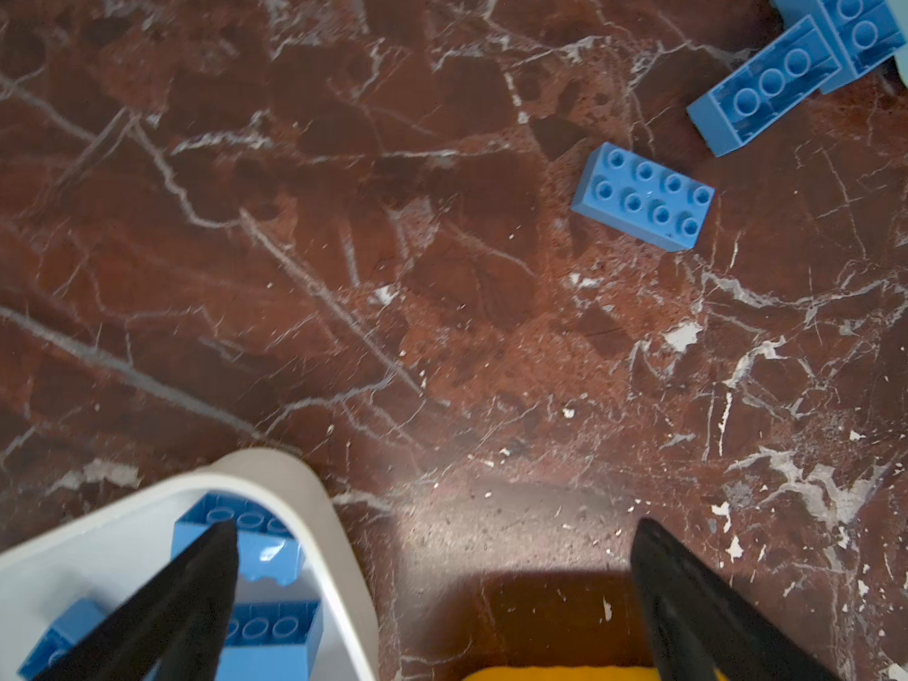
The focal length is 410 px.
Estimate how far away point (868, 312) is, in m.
0.24
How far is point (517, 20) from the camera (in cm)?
23.0
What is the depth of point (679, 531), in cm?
24.5
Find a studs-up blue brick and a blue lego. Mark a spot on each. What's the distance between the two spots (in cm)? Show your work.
Studs-up blue brick: pixel (634, 195), depth ~ 21.3 cm
Blue lego: pixel (737, 110), depth ~ 21.4 cm
Offset in the image plane ~ 6.8 cm
Depth offset = 21.4 - 21.3 = 0.1 cm
Distance = sqrt(offset in the image plane**2 + depth offset**2) = sqrt(6.8**2 + 0.1**2) = 6.8 cm
